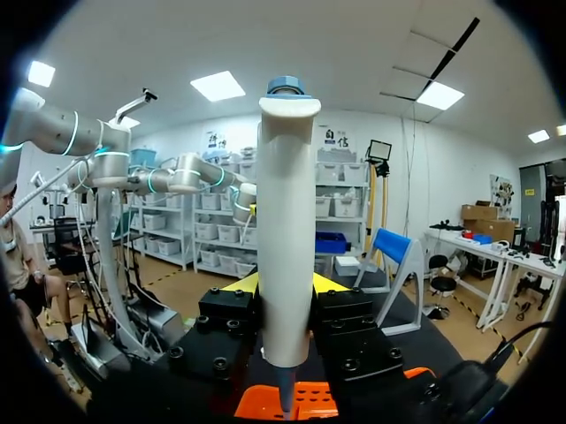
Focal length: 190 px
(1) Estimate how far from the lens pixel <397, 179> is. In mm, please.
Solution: approximately 2501 mm
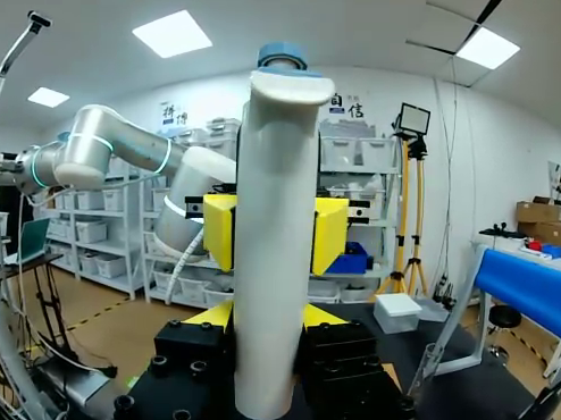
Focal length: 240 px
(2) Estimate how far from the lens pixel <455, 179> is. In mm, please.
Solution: approximately 2167 mm
